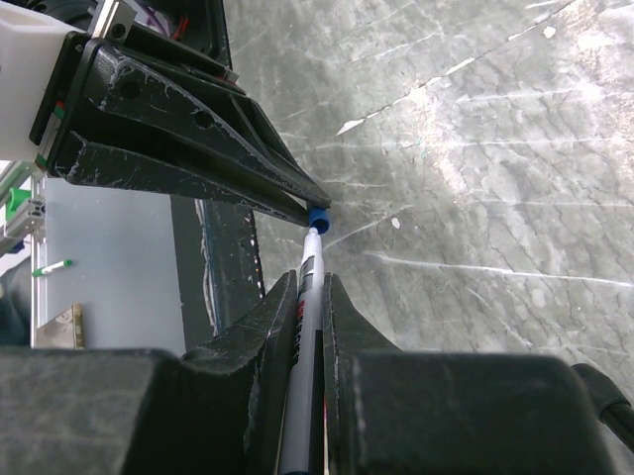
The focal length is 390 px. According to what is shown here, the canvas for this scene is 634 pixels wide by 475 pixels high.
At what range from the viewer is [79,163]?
155 mm

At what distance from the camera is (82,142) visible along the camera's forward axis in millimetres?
152

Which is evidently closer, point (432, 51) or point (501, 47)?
point (501, 47)

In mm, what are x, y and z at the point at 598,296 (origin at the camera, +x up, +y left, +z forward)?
(-31, -139, 196)

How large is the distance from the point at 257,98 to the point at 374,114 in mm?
136

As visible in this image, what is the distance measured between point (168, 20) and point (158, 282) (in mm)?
302

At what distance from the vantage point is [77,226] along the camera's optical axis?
0.586m

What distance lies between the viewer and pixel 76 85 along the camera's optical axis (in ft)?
0.482

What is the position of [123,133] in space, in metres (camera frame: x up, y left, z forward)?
(0.045, 0.089, 0.170)

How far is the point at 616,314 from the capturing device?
191 mm

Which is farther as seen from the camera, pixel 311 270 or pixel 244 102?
pixel 244 102

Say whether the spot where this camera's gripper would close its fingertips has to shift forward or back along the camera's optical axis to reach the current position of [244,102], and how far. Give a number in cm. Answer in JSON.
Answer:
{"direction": "forward", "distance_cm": 6.9}

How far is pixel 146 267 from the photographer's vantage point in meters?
0.453

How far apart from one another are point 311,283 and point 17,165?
2.758 ft

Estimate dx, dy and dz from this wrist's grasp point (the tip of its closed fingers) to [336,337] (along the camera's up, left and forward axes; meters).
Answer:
(-0.005, -0.008, -0.061)

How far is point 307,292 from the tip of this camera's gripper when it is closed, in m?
0.011

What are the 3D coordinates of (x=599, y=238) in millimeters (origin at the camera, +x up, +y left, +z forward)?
(-2, -141, 198)

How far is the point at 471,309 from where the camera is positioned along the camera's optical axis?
0.763ft

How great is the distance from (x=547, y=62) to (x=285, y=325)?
0.714ft

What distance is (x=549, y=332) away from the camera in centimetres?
20.7

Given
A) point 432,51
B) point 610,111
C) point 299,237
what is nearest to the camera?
point 610,111

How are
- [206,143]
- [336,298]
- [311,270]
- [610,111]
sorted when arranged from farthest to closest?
1. [610,111]
2. [206,143]
3. [311,270]
4. [336,298]

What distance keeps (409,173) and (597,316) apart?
136 mm

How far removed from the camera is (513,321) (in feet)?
0.715

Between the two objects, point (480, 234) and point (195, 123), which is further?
point (480, 234)

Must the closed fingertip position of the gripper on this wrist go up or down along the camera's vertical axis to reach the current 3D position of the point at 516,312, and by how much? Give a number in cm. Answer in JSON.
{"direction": "down", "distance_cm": 2.5}

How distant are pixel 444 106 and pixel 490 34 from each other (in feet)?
0.165
